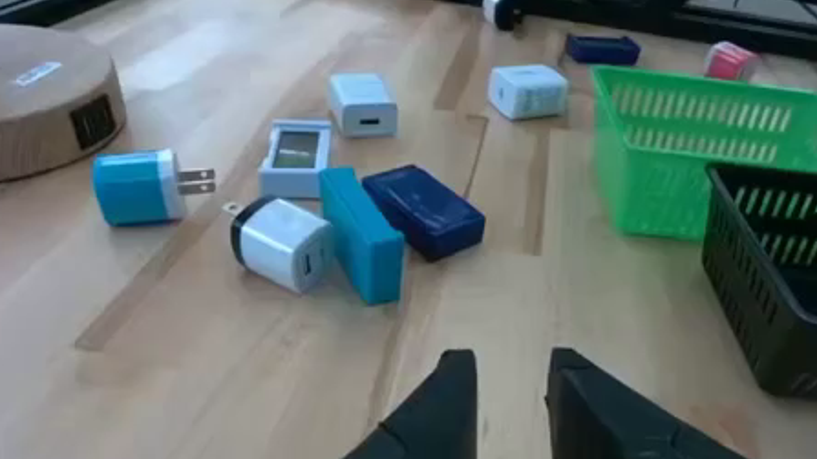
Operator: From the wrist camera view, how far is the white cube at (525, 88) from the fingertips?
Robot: Estimated at 13.2 inches.
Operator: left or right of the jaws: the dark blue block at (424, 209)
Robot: Left, no doubt.
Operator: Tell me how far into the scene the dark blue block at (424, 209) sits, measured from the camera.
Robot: The depth is 11.5 inches.
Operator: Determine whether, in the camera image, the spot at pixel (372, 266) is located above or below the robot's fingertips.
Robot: The spot at pixel (372, 266) appears above the robot's fingertips in the camera image.
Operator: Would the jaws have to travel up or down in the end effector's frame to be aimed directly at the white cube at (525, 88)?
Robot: Move up.
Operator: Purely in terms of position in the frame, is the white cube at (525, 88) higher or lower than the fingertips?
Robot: In the frame, the white cube at (525, 88) appears higher than the fingertips.
